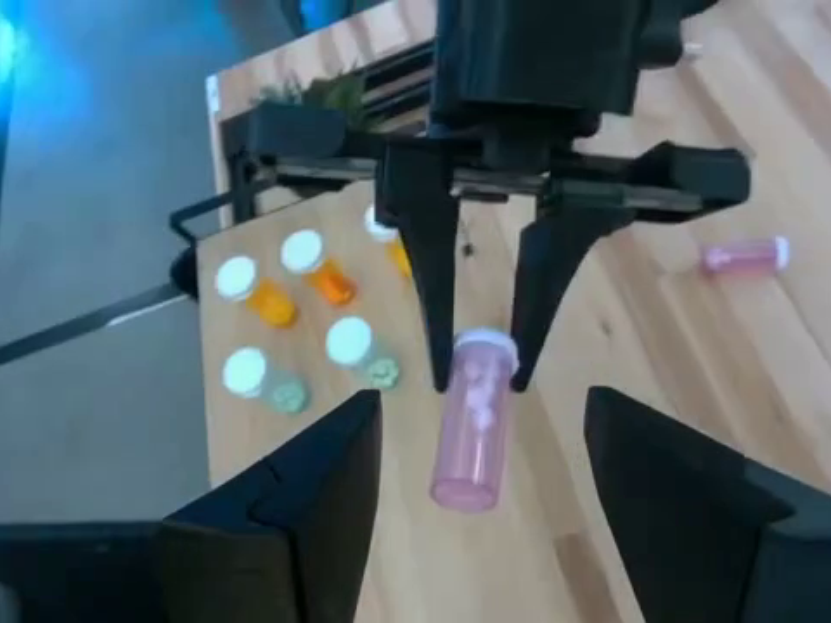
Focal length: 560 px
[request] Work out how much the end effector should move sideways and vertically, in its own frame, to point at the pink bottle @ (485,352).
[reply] right by 0.9 cm, down by 2.6 cm
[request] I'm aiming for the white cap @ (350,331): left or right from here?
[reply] left
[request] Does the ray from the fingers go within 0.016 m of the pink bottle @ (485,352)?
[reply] no
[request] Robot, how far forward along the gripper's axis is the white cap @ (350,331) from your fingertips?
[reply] 18.6 cm
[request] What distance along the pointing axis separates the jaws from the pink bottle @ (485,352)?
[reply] 9.0 cm
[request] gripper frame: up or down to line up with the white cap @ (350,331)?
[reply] down
